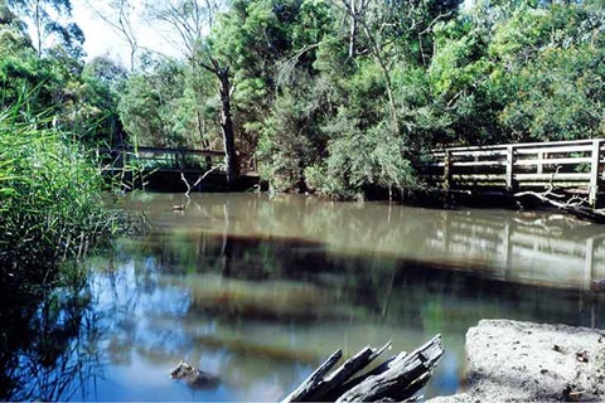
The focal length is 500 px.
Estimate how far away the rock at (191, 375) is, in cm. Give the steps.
Edge pixels: (175, 366), (216, 387)
Real size ≈ 29.9 cm
Apparent size = √((216 − 175)² + (387 − 366)²) = 46 px
Depth = focal length × real size / apparent size = 500 × 29.9 / 46 = 325.0 cm
